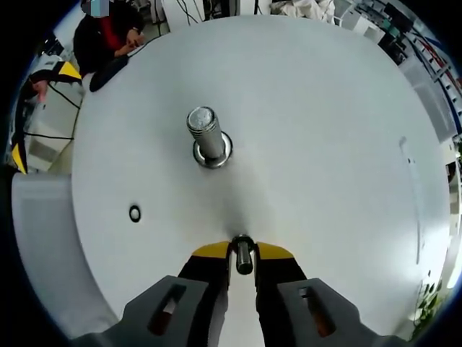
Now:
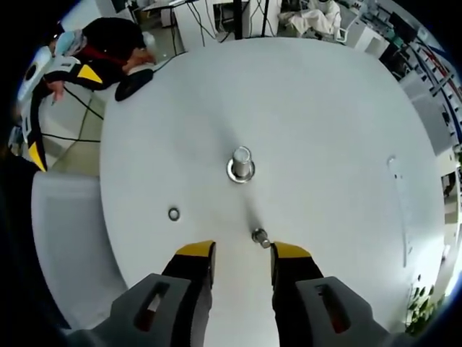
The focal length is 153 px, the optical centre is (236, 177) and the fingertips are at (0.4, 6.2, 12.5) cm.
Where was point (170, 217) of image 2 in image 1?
[131, 218]
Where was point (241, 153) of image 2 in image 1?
[199, 115]
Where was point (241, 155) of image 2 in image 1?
[199, 118]
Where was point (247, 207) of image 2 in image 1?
[223, 199]
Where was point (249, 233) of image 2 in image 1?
[224, 232]
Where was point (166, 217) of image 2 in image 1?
[127, 217]
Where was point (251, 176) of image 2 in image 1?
[228, 158]
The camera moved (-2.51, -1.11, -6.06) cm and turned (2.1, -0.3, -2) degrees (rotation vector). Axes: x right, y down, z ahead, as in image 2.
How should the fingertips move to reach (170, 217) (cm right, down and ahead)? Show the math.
Match in image 1: (131, 218)
Lens distortion: too large to triangulate
Depth by eye ≈ 20.1 cm
Right of the camera ≈ -9.4 cm
Down from the camera ≈ 5.8 cm
Offset = (right, down, depth) − fingertips = (-9.4, 5.8, 20.1) − (0.4, 6.2, 12.5) = (-9.8, -0.4, 7.6) cm
Is that point where the fingertips would close? no
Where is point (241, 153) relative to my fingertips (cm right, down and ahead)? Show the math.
Match in image 1: (199, 115)
Lens distortion: small
Corrected for the turn = (199, 115) rotated by (-2.1, 0.3, 2) degrees = (202, 120)
Shift in x = 202 − 241 = -39 px
Pixels from centre = 202 − 236 = -34 px
Depth = (focal length × move right − pixels from centre × move ahead) / shift = (153 × (-2.51) − (-34) × (-6.06)) / (-39) = (-384.03 − 206.04) / (-39) = -590.07 / (-39) = 15.1 cm
Right of the camera = (x − centre x) × depth / focal length = (241 − 236) × 15.1 / 153 = 0.5 cm
Down from the camera = (y − centre y) × depth / focal length = (153 − 177) × 15.1 / 153 = -2.4 cm
Offset = (right, down, depth) − fingertips = (0.5, -2.4, 15.1) − (0.4, 6.2, 12.5) = (0.1, -8.6, 2.6) cm
Is that point where the fingertips would close? no
